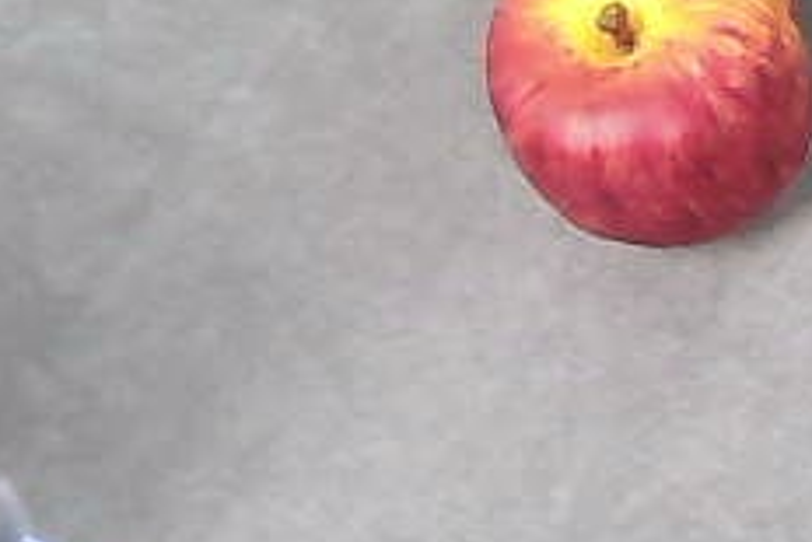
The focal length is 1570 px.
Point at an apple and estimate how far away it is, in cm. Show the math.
Location: (645, 50)
Endpoints: (500, 129), (799, 30)
Span in pixels = sqrt((799 - 500)^2 + (129 - 30)^2) = 315 px
Physical span ≈ 6.7 cm
Distance = focal length * physical span / span in pixels = 1570 * 6.7 / 315 = 33.4 cm
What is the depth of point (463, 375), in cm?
37.9
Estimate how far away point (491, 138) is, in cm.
40.0
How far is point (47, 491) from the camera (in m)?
0.394
